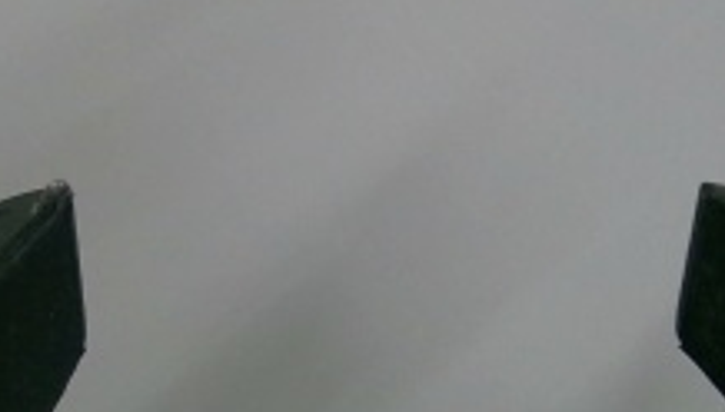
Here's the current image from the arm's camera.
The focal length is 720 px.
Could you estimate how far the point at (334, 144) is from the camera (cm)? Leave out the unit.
17
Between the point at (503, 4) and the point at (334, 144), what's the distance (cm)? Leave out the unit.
6
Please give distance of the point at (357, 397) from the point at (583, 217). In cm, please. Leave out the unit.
7
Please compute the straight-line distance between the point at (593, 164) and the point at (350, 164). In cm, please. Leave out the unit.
6
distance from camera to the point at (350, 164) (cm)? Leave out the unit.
17
